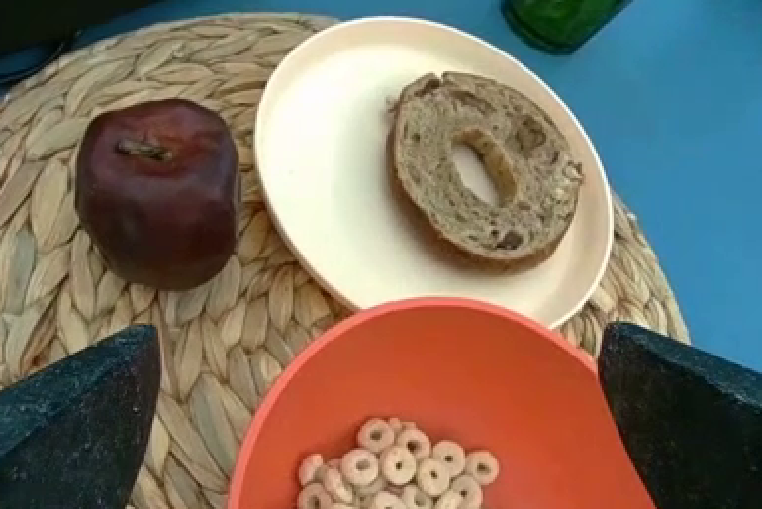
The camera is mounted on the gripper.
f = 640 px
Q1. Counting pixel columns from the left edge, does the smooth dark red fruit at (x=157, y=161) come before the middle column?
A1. Yes.

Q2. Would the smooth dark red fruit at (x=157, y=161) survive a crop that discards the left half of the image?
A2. No.

